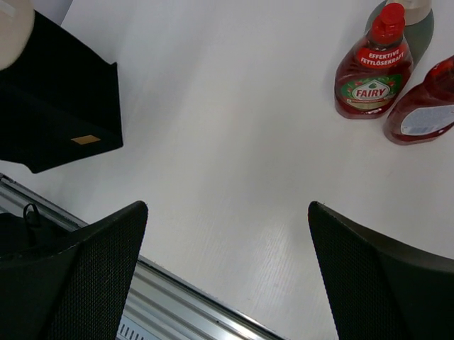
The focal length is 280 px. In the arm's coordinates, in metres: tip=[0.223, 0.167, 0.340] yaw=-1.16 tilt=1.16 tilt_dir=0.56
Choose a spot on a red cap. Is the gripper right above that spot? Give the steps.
Red cap: at (388, 25)
Going straight down, the gripper lands at: (293, 228)
Error right in the picture ≈ 0.122 m
Error up in the picture ≈ 0.180 m
Picture right, in the arm's axes = (cos(yaw), sin(yaw)) = (cos(-1.16), sin(-1.16)) = (0.399, -0.917)
Picture up, in the arm's axes = (-sin(yaw), cos(yaw)) = (0.917, 0.399)
Move = error right × picture right + error up × picture up = 0.122 × (0.399, -0.917) + 0.180 × (0.917, 0.399) = (0.214, -0.040) m
Goal = tip + move = (0.223, 0.167) + (0.214, -0.040) = (0.437, 0.127) m
Length of the move = √(0.214² + (-0.040)²) = 0.218 m
Lined up (within 0.02 m)? 0.218 ≥ 0.02, so no
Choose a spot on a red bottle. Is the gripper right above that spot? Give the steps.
Red bottle: at (374, 71)
Going straight down, the gripper lands at: (293, 228)
Error right in the picture ≈ 0.117 m
Error up in the picture ≈ 0.171 m
Picture right, in the arm's axes = (cos(yaw), sin(yaw)) = (cos(-1.16), sin(-1.16)) = (0.399, -0.917)
Picture up, in the arm's axes = (-sin(yaw), cos(yaw)) = (0.917, 0.399)
Move = error right × picture right + error up × picture up = 0.117 × (0.399, -0.917) + 0.171 × (0.917, 0.399) = (0.203, -0.039) m
Goal = tip + move = (0.223, 0.167) + (0.203, -0.039) = (0.426, 0.128) m
Length of the move = √(0.203² + (-0.039)²) = 0.207 m
Lined up (within 0.02 m)? 0.207 ≥ 0.02, so no
